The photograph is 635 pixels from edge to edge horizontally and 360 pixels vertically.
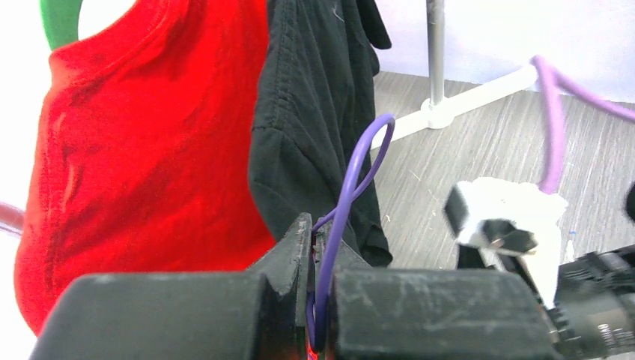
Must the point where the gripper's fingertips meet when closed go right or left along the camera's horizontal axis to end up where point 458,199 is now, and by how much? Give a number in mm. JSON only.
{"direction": "right", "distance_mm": 91}

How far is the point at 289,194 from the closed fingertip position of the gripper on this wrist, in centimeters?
4.0

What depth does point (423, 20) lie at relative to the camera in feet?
2.010

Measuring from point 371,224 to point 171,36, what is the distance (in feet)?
1.188

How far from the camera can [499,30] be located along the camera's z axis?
55.5 centimetres

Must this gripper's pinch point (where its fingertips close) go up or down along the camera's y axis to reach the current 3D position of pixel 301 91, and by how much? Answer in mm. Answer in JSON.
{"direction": "up", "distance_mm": 72}

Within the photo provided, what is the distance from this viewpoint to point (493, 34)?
56.5 cm

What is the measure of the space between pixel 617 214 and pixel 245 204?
49.1 centimetres

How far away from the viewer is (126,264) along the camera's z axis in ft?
0.752

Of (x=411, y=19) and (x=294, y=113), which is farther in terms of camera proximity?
(x=411, y=19)

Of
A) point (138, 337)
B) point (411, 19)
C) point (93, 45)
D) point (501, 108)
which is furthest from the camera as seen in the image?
point (411, 19)

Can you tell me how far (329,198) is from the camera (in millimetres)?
236

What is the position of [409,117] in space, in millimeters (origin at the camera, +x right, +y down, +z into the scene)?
(174, -122, 612)

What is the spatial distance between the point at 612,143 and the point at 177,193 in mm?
608

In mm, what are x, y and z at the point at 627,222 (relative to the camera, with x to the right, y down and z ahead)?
(410, 53, 424)

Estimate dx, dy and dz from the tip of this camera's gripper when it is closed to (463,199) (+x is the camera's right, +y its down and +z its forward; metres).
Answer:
(0.091, -0.007, 0.047)

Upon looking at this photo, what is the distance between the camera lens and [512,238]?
17.6 cm

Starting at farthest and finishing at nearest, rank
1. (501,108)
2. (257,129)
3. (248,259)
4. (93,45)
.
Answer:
(501,108)
(248,259)
(93,45)
(257,129)

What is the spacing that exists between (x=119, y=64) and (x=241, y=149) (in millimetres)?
148

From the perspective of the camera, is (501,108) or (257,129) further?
(501,108)

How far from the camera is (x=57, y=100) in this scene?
18.5 centimetres

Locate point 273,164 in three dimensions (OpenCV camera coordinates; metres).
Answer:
(-0.023, -0.009, 0.173)

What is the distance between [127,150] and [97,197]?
3.8cm

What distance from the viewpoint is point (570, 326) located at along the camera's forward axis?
0.181 meters

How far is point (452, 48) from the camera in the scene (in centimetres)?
62.7

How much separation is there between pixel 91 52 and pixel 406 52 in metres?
0.623

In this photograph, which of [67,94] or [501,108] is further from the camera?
[501,108]
